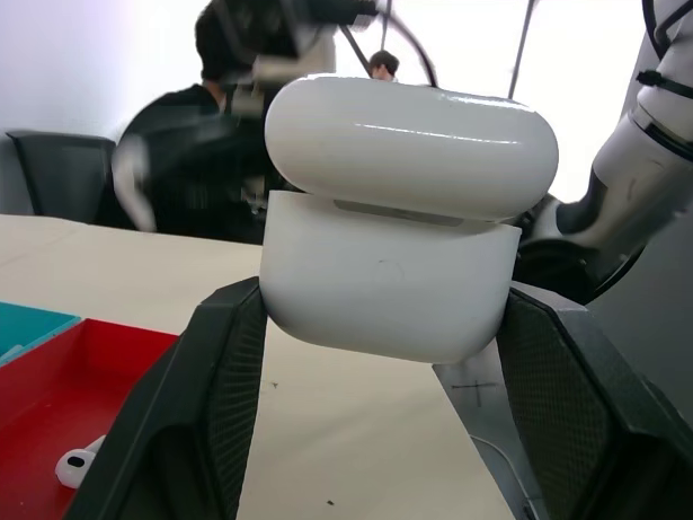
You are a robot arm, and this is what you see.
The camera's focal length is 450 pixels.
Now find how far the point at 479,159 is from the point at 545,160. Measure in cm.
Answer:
The estimated distance from the point at 479,159 to the point at 545,160 is 1.2 centimetres.
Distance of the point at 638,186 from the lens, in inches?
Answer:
From where the picture was taken, the point at 638,186 is about 11.1 inches away.
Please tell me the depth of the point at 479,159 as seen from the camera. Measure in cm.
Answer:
The camera sees the point at 479,159 at a depth of 7.4 centimetres.
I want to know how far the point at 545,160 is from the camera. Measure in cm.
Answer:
Measured from the camera, the point at 545,160 is 7.5 centimetres away.
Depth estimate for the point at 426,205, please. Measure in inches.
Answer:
The camera is separated from the point at 426,205 by 3.1 inches.
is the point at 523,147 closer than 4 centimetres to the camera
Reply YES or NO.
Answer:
NO
